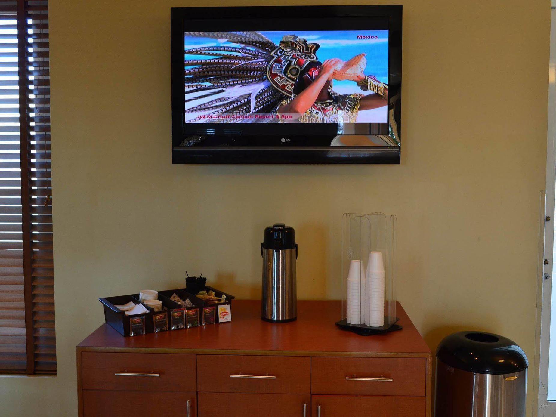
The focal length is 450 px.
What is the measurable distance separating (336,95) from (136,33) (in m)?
1.02

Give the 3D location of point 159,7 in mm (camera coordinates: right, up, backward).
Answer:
(-572, 972, -2182)

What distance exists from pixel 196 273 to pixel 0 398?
122cm

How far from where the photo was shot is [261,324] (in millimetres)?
1869

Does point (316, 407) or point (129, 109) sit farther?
point (129, 109)

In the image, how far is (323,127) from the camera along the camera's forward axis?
205cm

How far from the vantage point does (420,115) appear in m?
2.16

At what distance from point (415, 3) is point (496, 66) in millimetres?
479

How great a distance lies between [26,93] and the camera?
233 centimetres

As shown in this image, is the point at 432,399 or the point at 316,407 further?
the point at 432,399

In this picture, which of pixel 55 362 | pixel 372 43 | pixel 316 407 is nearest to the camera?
pixel 316 407

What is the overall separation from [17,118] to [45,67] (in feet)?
1.00

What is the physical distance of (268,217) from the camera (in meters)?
2.23

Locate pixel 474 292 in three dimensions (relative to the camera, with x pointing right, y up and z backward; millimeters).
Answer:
(942, -403, -2189)

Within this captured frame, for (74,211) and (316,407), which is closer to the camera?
(316,407)

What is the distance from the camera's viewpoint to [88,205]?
88.5 inches

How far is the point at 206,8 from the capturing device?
2029 millimetres

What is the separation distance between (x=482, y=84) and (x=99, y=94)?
1.83 meters

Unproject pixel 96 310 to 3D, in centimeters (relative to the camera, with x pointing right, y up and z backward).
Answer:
(-91, -52, -228)

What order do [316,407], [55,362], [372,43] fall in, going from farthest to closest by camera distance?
[55,362]
[372,43]
[316,407]

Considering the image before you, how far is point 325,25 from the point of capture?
2031 millimetres

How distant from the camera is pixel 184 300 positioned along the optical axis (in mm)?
1998

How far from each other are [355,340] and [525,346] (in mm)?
1031
